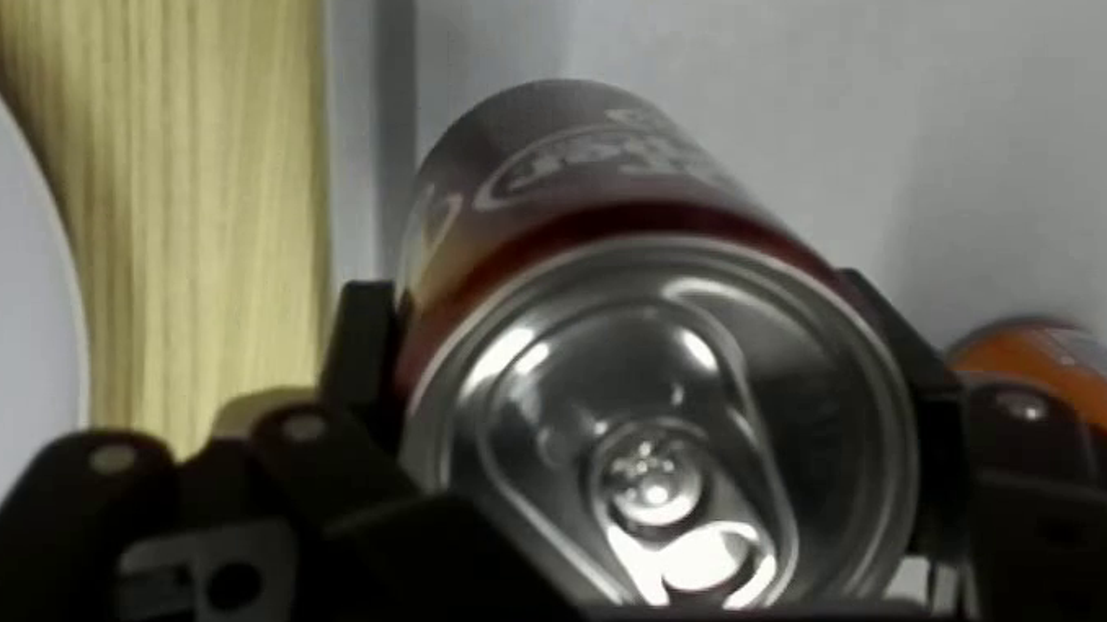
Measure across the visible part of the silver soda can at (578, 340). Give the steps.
Actual size ≈ 5.5 cm
Opposite edges: (405, 333), (889, 354)
Size in pixels = √((889 - 405)² + (354 - 333)²) = 484 px
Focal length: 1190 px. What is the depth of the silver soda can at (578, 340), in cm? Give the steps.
Depth = focal length · actual size / size in pixels = 1190 · 5.5 / 484 = 13.5 cm
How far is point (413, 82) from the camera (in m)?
0.269
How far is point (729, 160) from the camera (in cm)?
28.3
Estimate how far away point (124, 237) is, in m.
0.282
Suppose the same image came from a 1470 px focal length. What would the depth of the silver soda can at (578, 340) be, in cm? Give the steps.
Depth = focal length · actual size / size in pixels = 1470 · 5.5 / 484 = 16.7 cm
